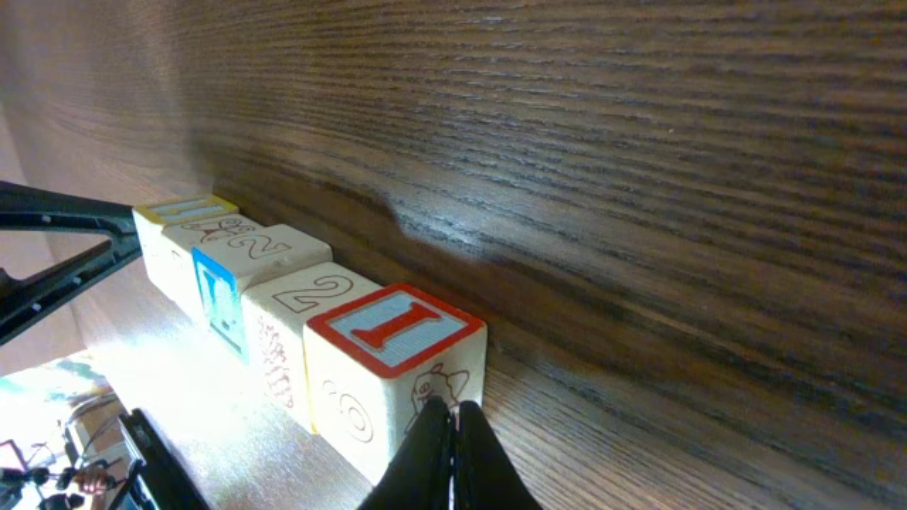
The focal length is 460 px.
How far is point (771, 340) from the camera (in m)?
0.066
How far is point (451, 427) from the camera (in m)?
0.087
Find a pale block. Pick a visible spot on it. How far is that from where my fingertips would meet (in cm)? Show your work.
Where the fingertips would meet: pixel (448, 422), depth ≈ 9.5 cm
Pale block: pixel (394, 346), depth ≈ 9.6 cm
Forward = object depth - fingertip depth = 9.6 - 9.5 = 0.1 cm
Right of the fingertips ≈ -1.1 cm
Down from the fingertips ≈ -1.6 cm
Straight-line distance = √(forward² + right² + down²) = √(0.1² + (-1.1)² + (-1.6)²) = 1.9 cm
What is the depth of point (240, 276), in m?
0.123
